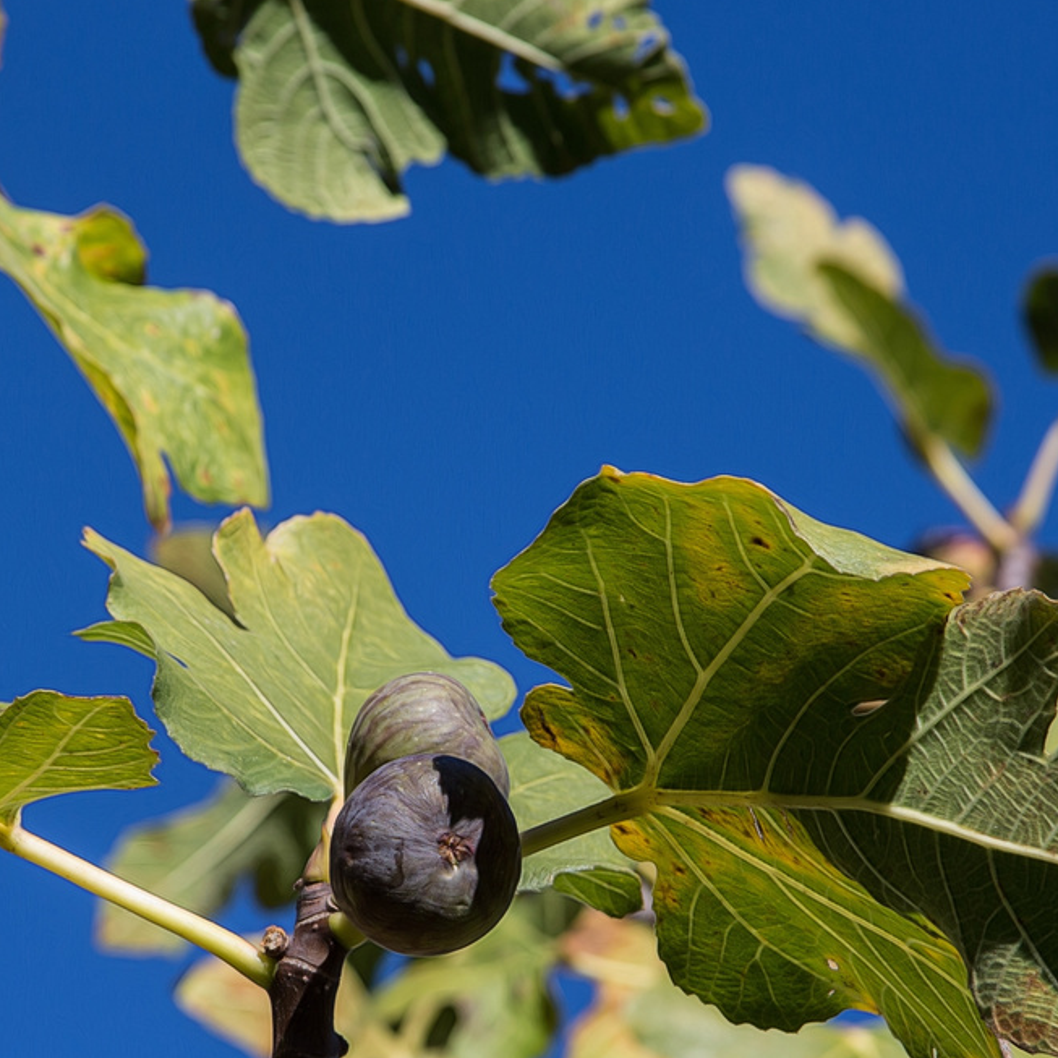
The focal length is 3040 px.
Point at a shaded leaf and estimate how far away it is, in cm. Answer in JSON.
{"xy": [896, 784], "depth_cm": 56.4}
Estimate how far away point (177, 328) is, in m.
0.826
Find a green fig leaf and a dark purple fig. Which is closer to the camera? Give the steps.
Green fig leaf: at (277, 647), depth ~ 66.6 cm
Dark purple fig: at (423, 854), depth ~ 56.7 cm
Comparison: 56.7 < 66.6
Closer to the camera: dark purple fig
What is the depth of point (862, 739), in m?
0.563
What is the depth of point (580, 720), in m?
0.592
